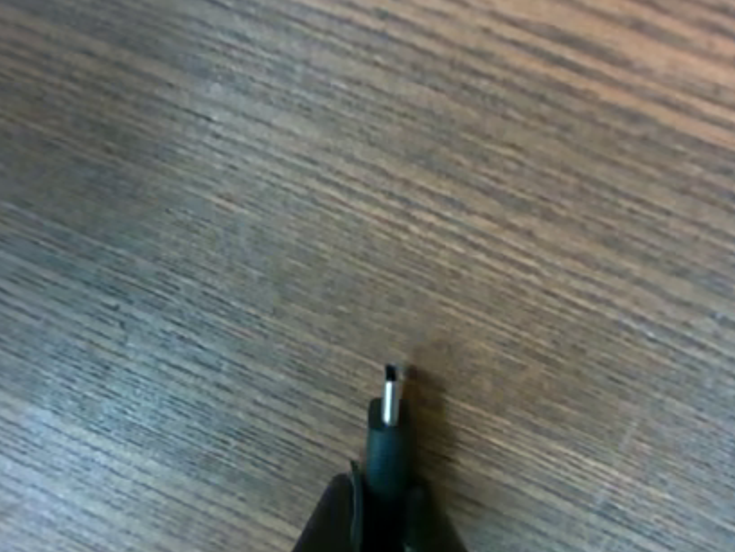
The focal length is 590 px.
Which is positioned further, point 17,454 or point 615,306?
point 17,454

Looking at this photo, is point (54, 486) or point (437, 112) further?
point (54, 486)

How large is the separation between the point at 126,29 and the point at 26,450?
77mm

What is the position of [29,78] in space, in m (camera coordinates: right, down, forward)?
(-0.056, -0.033, 0.098)

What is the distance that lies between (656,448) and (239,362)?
6.8 cm

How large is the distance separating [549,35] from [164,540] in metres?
0.11

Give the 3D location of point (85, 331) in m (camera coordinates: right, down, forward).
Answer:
(-0.049, 0.010, 0.102)

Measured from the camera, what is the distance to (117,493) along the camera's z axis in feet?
0.35

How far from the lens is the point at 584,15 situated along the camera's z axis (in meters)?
0.08

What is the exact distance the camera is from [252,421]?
9.9 centimetres

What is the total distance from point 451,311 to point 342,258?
19mm

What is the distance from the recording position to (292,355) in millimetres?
97

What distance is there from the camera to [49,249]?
101mm

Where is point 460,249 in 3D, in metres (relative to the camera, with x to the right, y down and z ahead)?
(0.014, -0.004, 0.090)

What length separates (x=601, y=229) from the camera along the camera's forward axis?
3.38 inches

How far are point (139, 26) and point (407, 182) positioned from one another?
4.9 centimetres

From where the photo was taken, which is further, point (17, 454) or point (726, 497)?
point (17, 454)

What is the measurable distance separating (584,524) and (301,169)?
0.07m

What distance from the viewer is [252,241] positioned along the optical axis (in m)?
0.10

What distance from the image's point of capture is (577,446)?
9.1 centimetres

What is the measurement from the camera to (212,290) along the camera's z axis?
0.10 meters
